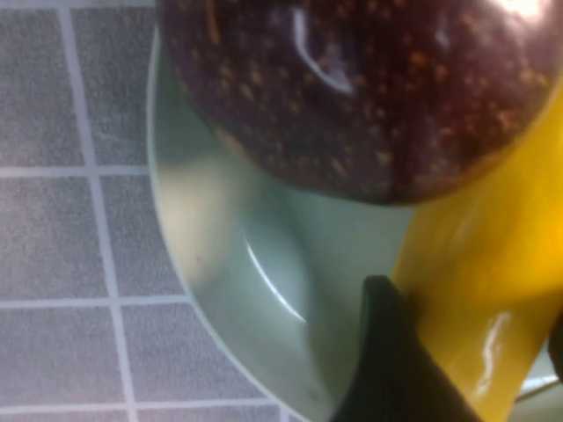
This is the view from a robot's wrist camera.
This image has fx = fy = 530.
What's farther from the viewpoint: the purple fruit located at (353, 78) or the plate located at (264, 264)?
The more distant is the plate.

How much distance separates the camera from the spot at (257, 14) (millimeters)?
Maybe 78 mm.

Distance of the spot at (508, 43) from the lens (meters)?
Looks like 0.078 m.

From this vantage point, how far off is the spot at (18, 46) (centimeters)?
It's roughly 12.6 cm from the lens.

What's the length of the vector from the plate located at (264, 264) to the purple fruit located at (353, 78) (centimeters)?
About 7.5 cm apart.

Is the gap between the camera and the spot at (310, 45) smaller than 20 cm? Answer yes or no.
Yes

